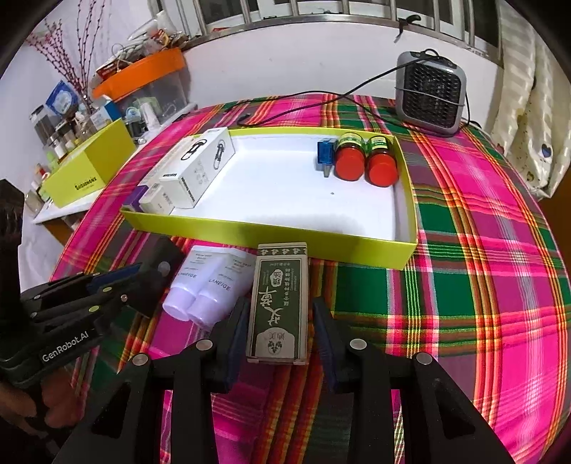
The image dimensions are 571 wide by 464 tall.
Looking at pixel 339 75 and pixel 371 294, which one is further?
pixel 339 75

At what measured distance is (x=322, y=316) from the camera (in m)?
0.099

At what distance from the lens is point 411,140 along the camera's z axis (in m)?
0.255

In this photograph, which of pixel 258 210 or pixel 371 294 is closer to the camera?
pixel 371 294

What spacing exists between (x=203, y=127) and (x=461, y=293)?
48.2cm

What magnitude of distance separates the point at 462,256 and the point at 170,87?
2.488ft

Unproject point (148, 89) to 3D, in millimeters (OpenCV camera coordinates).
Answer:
(-366, -420, 398)

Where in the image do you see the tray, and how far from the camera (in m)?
(271, 232), 0.150 m

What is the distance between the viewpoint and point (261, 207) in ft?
0.657

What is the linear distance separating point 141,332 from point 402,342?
0.197 metres

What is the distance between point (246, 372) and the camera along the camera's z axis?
12.2 cm

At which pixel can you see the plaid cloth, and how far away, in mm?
(464,286), 128 mm

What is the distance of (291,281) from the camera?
12.1cm

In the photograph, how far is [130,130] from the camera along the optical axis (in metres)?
0.451

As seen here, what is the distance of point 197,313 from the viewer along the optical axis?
0.125 meters

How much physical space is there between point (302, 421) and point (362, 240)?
118 mm

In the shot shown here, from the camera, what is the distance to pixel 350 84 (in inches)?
19.70

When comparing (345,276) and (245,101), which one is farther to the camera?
(245,101)

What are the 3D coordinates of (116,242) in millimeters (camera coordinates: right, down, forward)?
(-209, -4, 217)

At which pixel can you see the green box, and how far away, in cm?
[278, 303], 11.3 cm
